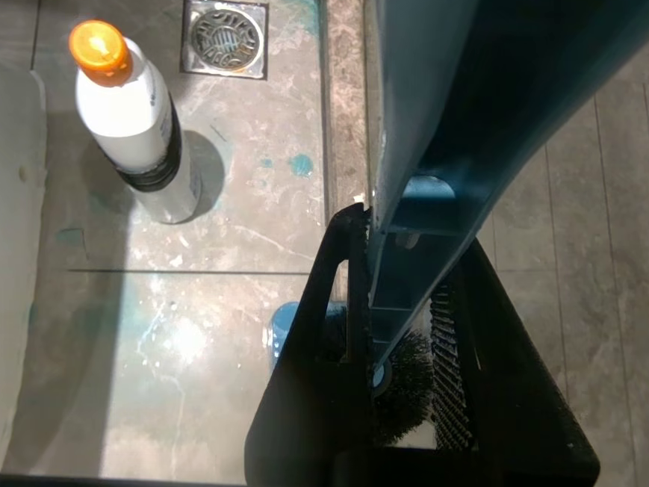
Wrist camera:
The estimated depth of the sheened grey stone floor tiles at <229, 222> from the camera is 21.7 inches.
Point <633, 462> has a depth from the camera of 21.8 inches.
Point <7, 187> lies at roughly 18.1 inches from the camera.
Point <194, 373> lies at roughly 20.3 inches from the camera.
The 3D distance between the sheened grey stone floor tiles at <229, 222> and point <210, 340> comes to 5.1 inches.
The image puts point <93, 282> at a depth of 20.3 inches.
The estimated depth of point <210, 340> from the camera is 20.6 inches.
